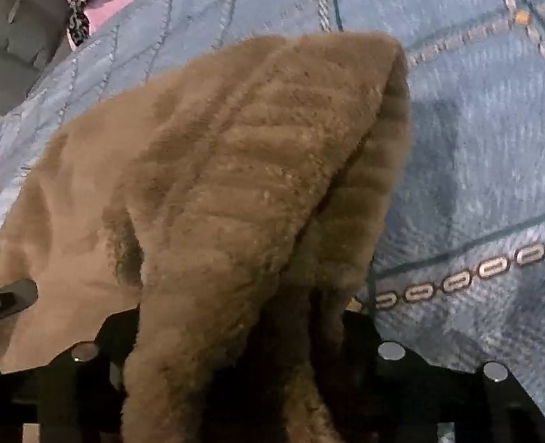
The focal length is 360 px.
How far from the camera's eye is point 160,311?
0.074 meters

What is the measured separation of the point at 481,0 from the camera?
0.165m

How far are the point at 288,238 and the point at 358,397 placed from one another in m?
0.041

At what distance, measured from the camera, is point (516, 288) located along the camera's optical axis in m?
0.108

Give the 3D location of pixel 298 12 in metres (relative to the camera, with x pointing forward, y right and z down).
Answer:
(0.274, 0.026, -0.177)

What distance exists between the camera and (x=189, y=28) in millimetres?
403

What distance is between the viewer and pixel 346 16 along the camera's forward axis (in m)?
0.234

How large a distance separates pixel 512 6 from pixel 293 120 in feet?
0.583

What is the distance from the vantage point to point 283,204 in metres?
0.083

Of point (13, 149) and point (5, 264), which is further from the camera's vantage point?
point (13, 149)

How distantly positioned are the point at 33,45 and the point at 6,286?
4.615ft

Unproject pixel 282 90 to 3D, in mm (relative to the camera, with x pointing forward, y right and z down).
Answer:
(98, 3, -37)

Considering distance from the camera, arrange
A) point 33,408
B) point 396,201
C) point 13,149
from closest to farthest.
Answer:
point 33,408 < point 396,201 < point 13,149

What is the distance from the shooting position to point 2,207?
0.526 meters

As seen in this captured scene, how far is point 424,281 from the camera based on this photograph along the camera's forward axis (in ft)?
0.437

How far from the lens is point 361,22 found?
0.729ft

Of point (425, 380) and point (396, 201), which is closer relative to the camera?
point (425, 380)

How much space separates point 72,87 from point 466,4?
65.4cm

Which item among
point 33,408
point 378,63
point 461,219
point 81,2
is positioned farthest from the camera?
point 81,2

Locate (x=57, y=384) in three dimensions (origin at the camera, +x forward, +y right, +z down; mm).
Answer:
(61, -44, 36)

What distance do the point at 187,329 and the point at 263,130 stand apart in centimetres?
5.3

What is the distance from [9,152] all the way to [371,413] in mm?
943

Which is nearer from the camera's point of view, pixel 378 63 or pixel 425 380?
pixel 425 380
